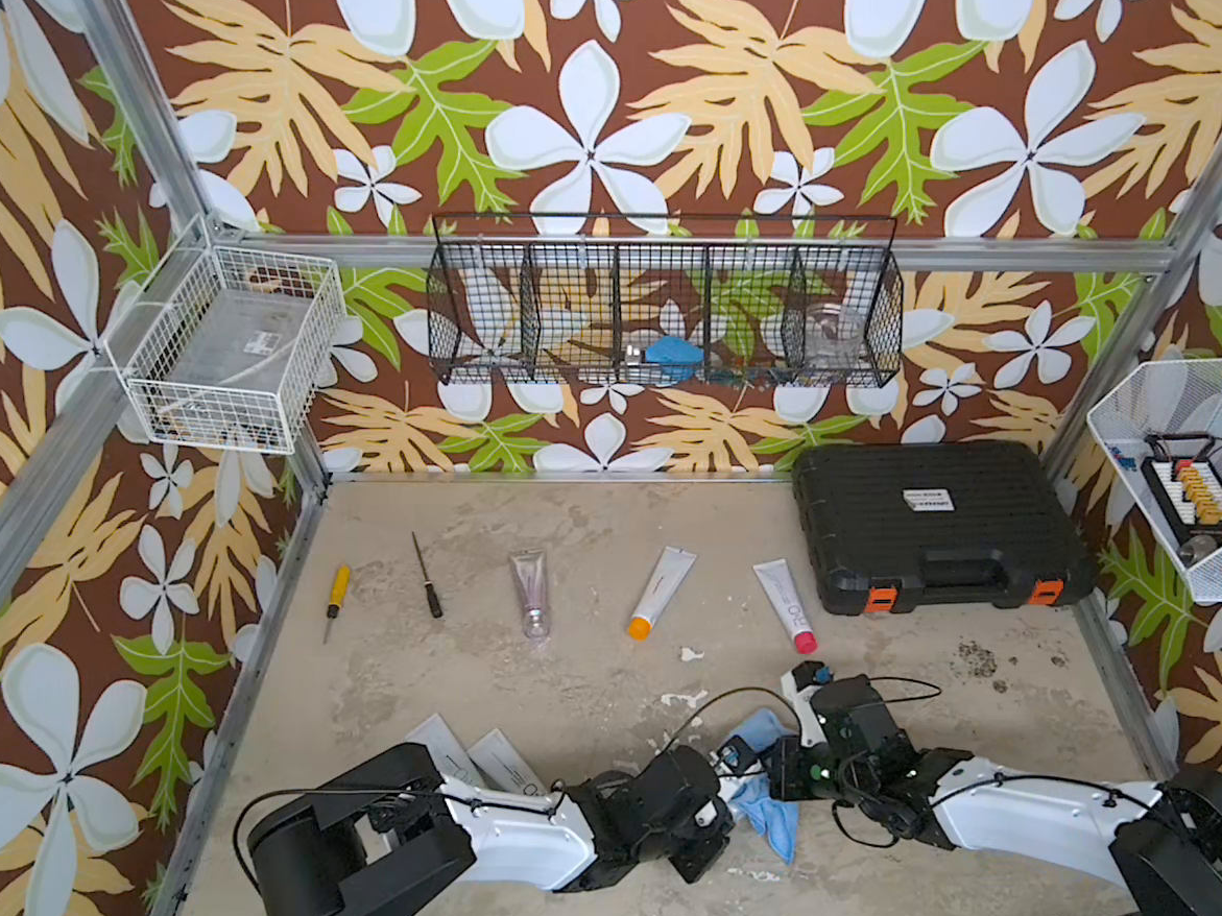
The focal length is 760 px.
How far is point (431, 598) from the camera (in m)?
1.071
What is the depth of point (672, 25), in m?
0.774
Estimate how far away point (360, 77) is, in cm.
81.0
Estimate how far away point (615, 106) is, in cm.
83.5
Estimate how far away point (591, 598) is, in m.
1.082
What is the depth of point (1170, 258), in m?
0.949
